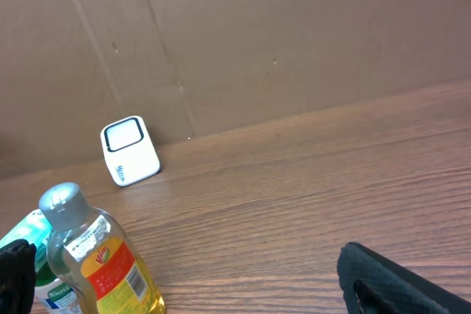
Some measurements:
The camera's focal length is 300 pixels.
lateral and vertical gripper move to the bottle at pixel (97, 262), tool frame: left by 7.6 centimeters, down by 10.4 centimeters
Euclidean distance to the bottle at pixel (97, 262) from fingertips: 16.2 centimeters
